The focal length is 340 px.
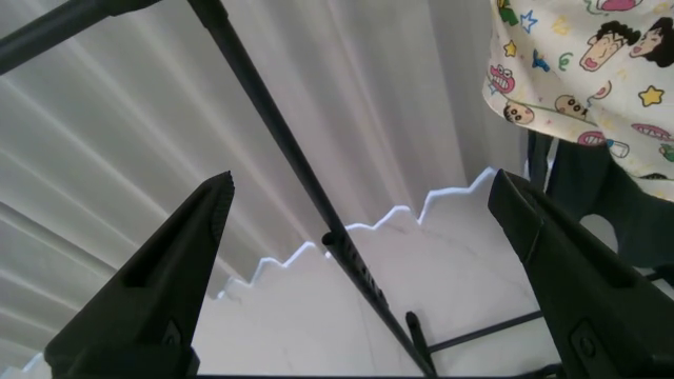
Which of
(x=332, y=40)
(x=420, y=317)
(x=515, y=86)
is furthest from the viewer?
(x=420, y=317)

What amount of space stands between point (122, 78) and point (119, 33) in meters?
0.12

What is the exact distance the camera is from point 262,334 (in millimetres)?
1322

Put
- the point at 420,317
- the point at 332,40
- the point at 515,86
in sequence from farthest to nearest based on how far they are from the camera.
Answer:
the point at 420,317, the point at 332,40, the point at 515,86

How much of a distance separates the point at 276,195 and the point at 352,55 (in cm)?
57.8

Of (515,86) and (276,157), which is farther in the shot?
(276,157)

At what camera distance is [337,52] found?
0.98 m

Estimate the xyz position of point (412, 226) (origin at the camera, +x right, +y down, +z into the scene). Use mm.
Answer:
(312, 144, 1391)

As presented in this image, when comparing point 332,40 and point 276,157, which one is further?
point 276,157

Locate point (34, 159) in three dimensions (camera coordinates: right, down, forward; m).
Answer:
(-0.873, -0.093, 0.979)

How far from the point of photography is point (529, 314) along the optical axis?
1.00 metres

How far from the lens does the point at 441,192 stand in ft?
4.68

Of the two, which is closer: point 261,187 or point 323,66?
point 323,66

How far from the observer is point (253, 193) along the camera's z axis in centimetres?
127.1

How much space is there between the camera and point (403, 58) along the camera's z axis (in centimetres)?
101.8

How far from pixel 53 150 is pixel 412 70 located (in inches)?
42.87

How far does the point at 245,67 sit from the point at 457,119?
0.98 meters

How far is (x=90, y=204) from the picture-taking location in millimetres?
1112

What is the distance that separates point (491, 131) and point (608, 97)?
2.907 ft

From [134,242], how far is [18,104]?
0.56m

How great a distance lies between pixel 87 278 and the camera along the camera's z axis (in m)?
1.34

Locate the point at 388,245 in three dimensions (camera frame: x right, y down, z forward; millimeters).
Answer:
(212, 219, 1380)

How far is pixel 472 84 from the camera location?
109.8 cm
